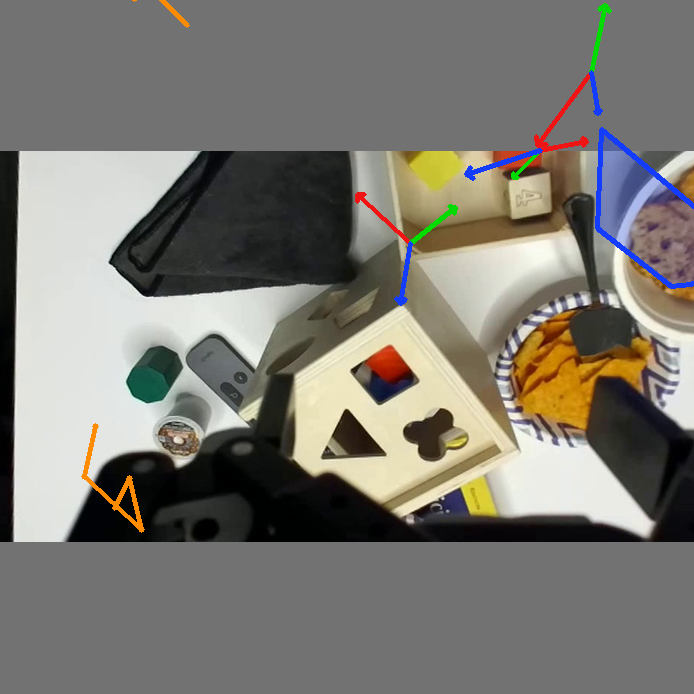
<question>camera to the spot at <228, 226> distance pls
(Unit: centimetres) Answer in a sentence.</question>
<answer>I'd say 45.3 centimetres.</answer>
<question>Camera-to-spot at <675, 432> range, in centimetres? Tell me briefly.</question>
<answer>12.8 centimetres from the camera.</answer>
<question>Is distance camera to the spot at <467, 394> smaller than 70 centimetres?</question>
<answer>Yes</answer>
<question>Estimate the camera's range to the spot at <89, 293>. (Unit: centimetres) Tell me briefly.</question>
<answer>Around 50.4 centimetres.</answer>
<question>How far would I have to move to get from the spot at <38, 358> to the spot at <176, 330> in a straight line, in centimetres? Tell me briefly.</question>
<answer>Roughly 15.0 centimetres.</answer>
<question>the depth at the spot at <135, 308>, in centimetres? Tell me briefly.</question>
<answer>Roughly 50.8 centimetres.</answer>
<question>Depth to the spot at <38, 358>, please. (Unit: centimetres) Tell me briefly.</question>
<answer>54.1 centimetres.</answer>
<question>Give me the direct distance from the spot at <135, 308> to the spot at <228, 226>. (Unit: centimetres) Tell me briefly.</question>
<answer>roughly 13.0 centimetres</answer>
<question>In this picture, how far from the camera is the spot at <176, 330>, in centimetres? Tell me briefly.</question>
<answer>51.6 centimetres, roughly.</answer>
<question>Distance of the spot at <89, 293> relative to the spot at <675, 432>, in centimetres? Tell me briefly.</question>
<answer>Estimated: 49.4 centimetres.</answer>
